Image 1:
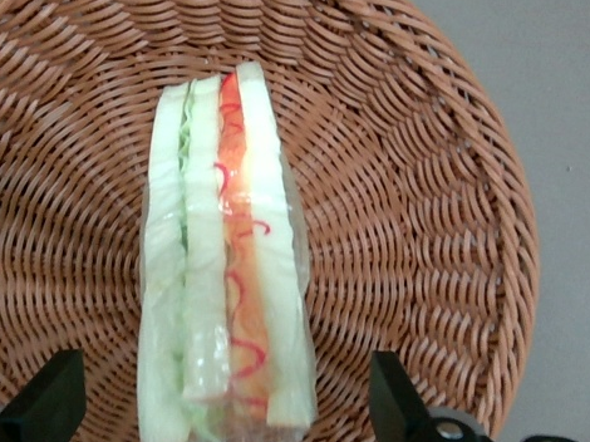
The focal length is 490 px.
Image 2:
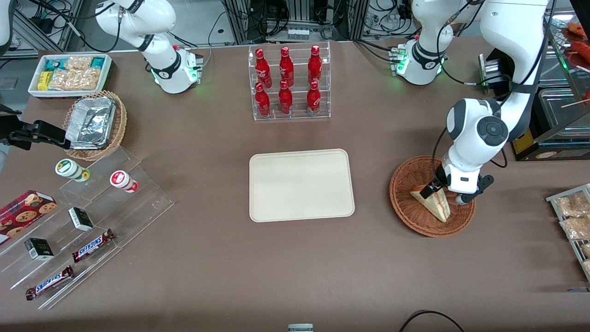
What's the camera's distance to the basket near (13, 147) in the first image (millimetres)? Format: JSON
{"result_mm": 226}

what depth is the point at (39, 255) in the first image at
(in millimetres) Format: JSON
{"result_mm": 234}

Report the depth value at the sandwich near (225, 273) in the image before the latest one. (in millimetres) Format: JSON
{"result_mm": 140}

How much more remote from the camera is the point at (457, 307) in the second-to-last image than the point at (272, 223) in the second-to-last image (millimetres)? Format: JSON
{"result_mm": 85}

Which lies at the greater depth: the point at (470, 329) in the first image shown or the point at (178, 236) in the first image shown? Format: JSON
{"result": "point at (470, 329) in the first image shown"}

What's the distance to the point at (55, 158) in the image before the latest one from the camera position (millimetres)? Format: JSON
{"result_mm": 229}

